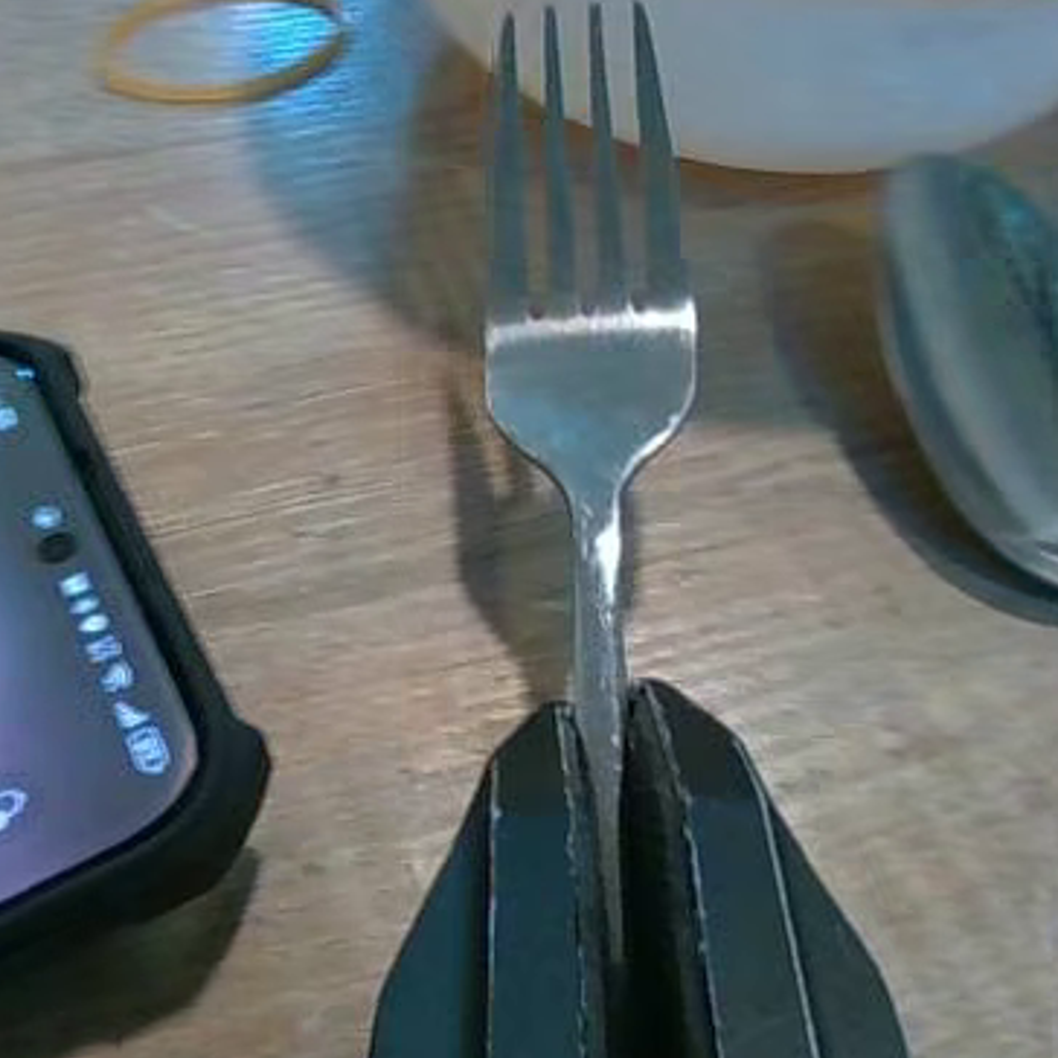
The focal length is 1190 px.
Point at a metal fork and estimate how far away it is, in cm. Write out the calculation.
Position in the image: (588, 364)
Endpoints: (507, 433), (672, 433)
Size in the image = 672 - 507 = 165 px
True size ≈ 1.7 cm
Distance from the camera = focal length · true size / size in the image = 1190 · 1.7 / 165 = 12.3 cm
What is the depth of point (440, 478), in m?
0.147
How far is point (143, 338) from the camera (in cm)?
15.8
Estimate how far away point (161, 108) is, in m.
0.185
